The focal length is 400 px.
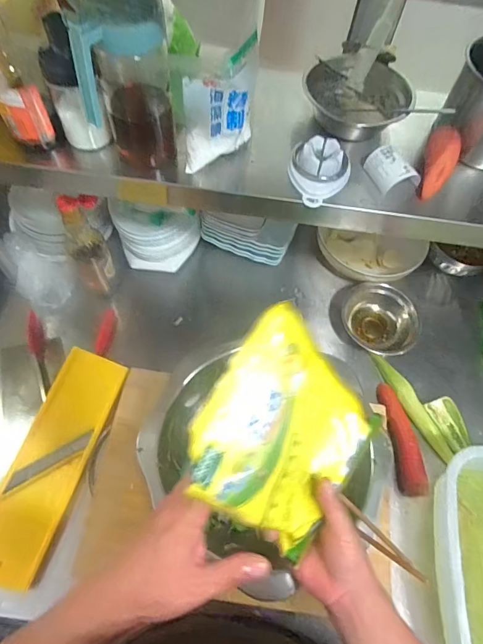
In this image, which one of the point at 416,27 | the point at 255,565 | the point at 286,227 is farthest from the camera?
the point at 286,227

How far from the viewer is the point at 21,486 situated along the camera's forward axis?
1.936ft

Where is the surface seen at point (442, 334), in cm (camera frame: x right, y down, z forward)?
(41.0, 2.5, 80.9)

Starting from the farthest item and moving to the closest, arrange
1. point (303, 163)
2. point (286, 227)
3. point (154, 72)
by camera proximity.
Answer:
point (286, 227) → point (303, 163) → point (154, 72)

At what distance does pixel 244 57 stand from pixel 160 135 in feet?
0.441

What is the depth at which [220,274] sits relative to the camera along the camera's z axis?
2.896 feet

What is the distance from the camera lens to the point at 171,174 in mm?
544

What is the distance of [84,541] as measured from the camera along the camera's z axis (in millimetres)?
608

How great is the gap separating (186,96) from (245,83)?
0.070 meters

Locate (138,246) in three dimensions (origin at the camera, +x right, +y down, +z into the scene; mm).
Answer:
(-199, -145, 766)

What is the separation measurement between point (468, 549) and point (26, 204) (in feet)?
3.085

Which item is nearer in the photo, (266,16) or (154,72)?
(154,72)

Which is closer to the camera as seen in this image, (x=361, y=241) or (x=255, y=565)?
(x=255, y=565)

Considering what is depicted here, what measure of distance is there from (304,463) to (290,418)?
2.17 inches

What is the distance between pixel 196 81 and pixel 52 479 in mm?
586

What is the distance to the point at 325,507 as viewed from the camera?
386 mm

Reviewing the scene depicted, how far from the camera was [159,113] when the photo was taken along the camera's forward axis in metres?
0.473

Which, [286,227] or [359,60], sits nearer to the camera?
[359,60]

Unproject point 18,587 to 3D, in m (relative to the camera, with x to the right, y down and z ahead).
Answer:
(-0.314, 0.374, 0.560)

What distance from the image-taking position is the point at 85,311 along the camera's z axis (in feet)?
2.512

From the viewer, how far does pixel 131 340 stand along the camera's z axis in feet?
2.935

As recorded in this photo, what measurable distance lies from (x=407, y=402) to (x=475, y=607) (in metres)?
0.302

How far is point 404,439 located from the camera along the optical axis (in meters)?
0.674
